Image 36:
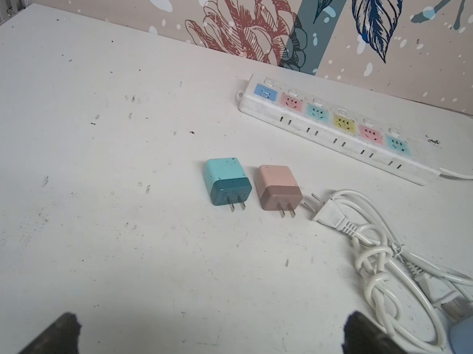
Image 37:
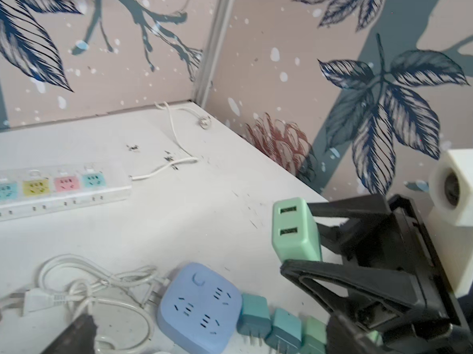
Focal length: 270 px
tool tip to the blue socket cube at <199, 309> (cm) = 28.0
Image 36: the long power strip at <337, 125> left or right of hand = right
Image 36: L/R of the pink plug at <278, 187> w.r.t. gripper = right
